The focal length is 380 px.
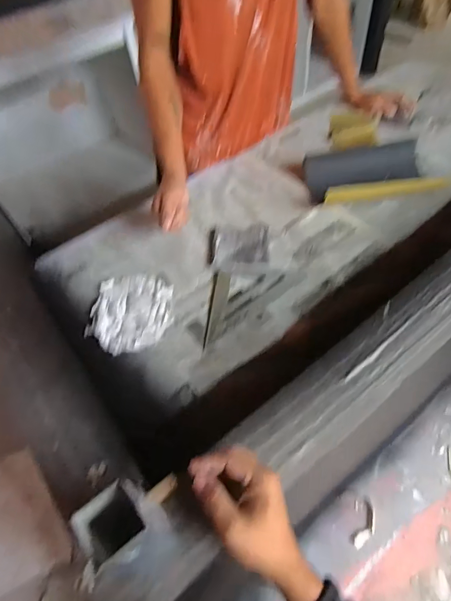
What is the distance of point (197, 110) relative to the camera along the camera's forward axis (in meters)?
0.850

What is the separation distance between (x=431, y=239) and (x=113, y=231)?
66.5 centimetres

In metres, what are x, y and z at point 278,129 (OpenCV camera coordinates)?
(0.145, -0.470, 1.036)

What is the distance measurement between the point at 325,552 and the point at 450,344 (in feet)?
2.824

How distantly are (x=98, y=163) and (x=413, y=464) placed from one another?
2050 millimetres

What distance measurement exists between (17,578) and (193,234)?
1331 millimetres

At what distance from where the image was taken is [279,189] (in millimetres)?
904

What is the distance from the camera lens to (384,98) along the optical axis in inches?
39.23

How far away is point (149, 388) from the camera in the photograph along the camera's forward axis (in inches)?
24.69

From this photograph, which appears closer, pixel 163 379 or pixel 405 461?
pixel 163 379

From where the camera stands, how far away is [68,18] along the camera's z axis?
1.691 metres

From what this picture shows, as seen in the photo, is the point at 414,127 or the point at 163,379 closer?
the point at 163,379

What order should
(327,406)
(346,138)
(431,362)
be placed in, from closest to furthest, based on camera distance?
(327,406) → (346,138) → (431,362)

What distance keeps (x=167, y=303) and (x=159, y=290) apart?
0.122ft

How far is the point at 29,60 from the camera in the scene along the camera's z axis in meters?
1.653

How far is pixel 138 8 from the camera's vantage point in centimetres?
72.8

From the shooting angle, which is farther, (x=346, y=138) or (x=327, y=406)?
(x=346, y=138)

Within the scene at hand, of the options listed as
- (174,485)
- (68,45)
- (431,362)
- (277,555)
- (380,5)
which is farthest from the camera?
(380,5)

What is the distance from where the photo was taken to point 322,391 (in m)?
0.514

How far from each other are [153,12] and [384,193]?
59.4 cm

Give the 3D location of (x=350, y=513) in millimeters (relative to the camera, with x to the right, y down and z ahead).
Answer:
(405, 694, 1203)

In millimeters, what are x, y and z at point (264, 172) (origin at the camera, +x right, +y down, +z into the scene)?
(97, -319, 945)

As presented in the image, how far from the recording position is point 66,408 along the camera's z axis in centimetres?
50.7
